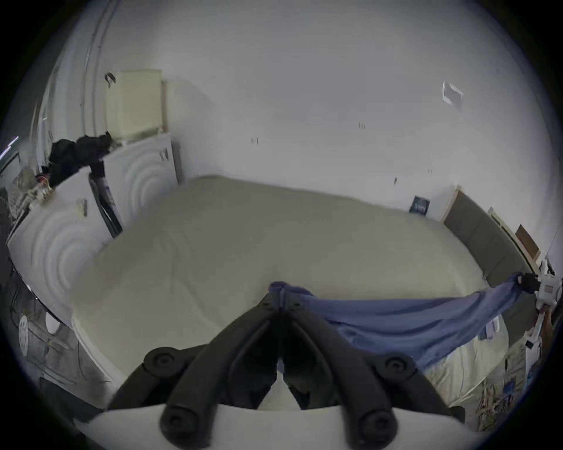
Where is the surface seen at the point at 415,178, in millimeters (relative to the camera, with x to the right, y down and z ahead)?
(928, -326, 879)

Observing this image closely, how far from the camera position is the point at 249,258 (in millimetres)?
529

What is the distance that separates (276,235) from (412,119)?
3.518 ft

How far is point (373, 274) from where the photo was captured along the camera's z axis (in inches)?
20.22

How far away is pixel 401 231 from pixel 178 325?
40.89 inches

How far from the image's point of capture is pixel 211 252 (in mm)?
528

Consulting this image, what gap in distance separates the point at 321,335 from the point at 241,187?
99.4cm

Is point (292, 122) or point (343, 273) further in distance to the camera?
point (292, 122)

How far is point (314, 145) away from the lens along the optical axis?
0.914 meters

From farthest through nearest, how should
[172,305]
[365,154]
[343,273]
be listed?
[365,154], [343,273], [172,305]

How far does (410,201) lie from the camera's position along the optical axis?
0.978 metres

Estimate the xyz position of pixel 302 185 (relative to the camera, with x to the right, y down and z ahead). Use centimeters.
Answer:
(13.5, -26.4, 107.4)

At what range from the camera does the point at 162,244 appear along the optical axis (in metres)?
0.521

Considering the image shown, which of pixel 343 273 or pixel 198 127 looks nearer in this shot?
pixel 343 273

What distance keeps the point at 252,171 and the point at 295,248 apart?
70.3 cm

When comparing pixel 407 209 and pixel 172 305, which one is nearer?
pixel 172 305

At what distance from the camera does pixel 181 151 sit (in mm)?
1046

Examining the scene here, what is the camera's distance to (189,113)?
875 mm

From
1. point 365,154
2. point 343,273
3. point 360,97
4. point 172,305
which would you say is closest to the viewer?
point 172,305

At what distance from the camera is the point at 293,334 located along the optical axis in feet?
0.252

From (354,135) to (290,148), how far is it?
40.0cm

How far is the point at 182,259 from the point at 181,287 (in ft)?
0.363

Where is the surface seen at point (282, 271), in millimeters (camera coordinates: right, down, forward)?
(1, 142, 500)
